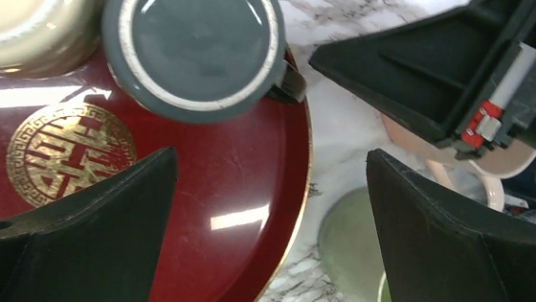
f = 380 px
Moving the red plate located at (x=217, y=249) toward the dark grey mug: up or down, as seen in the picture?
1: up 2: down
=> 1
Is the dark grey mug positioned on the right of my jaws?
1: Yes 2: No
=> 2
For the dark grey mug to reach the red plate located at (x=217, y=249), which depth direction relative to the camera is needed: farther or closer?
1: farther 2: closer
=> 1
